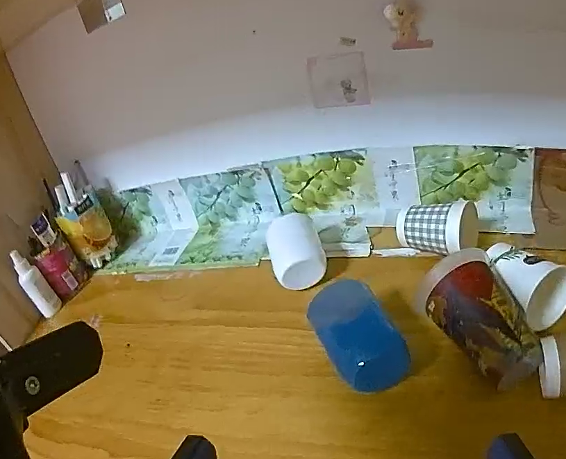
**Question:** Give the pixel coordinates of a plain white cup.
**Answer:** (294, 252)

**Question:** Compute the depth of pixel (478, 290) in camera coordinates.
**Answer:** 334mm.

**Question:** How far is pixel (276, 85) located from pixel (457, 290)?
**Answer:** 345mm.

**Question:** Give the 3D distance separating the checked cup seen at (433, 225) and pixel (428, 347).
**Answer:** 142mm.

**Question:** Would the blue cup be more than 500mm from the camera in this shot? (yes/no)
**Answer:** No.

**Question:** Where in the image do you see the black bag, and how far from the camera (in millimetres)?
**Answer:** Not in frame.

